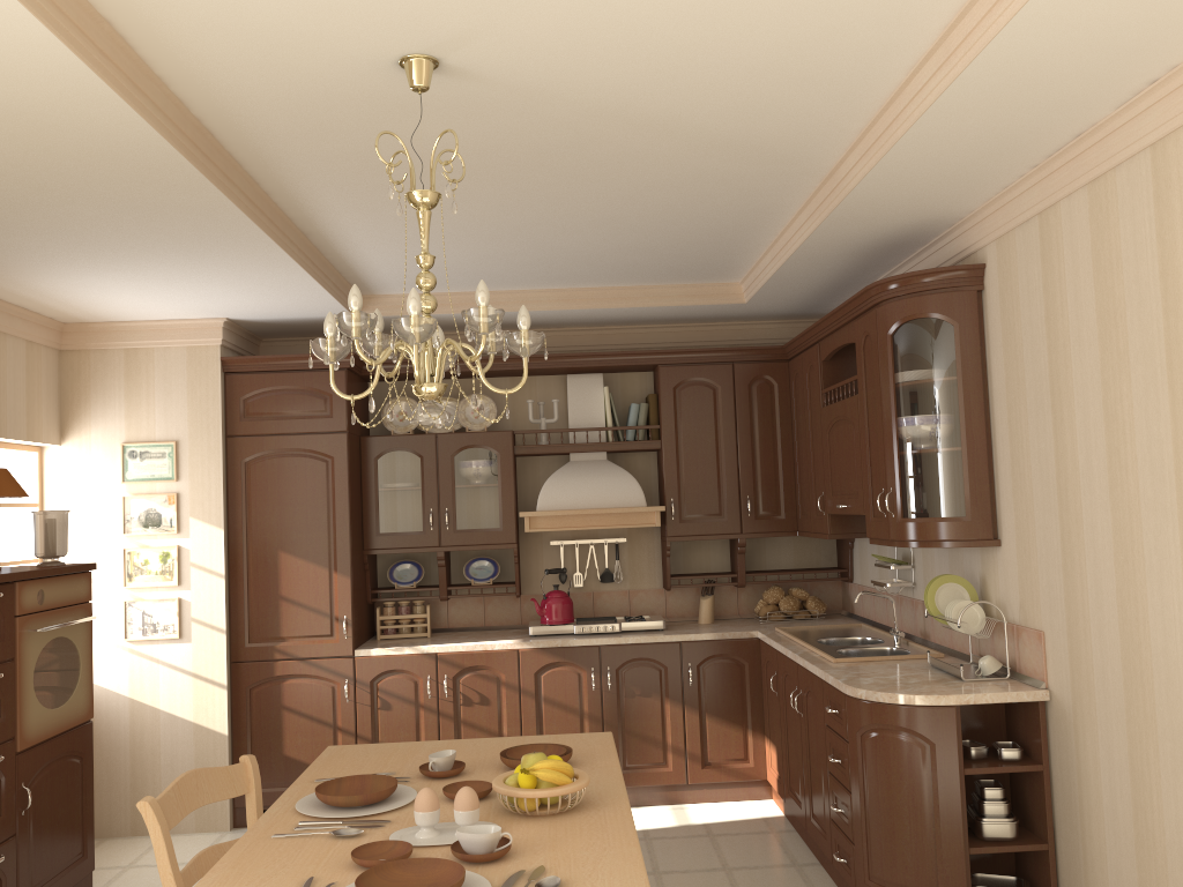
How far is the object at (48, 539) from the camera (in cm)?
412.9
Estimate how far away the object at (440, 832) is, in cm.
228.5
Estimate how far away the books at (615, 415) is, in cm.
566.0
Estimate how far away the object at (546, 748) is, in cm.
286.1
